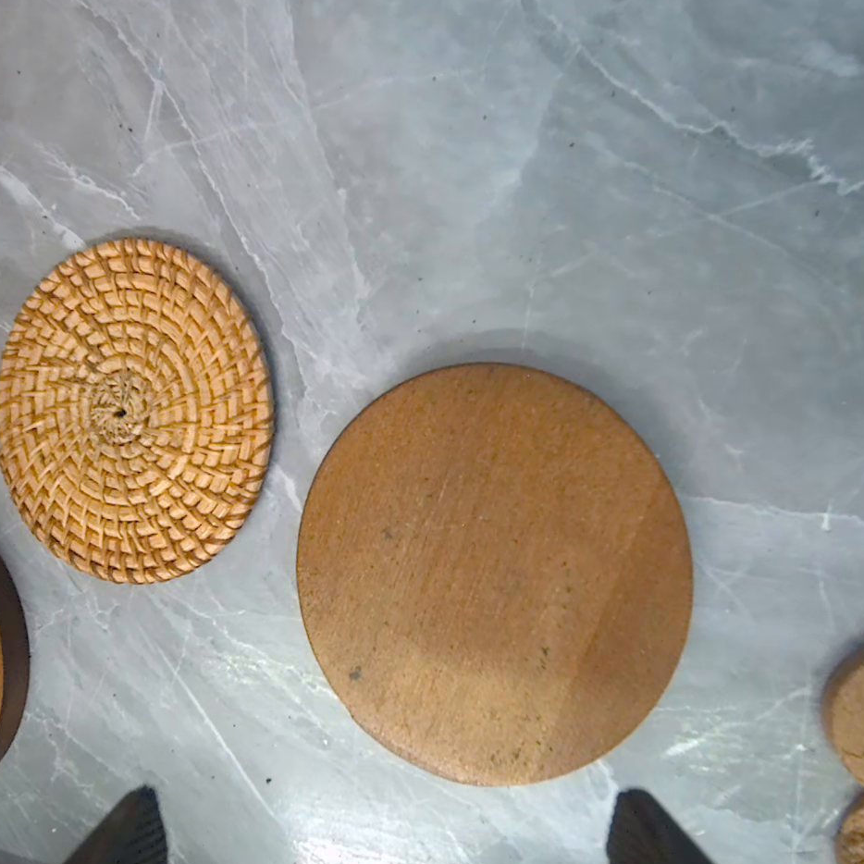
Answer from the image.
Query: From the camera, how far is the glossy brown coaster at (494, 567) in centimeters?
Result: around 17.2 cm
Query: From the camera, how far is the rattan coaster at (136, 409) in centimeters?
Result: around 20.7 cm
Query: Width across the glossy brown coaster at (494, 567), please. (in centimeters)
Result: around 10.9 cm
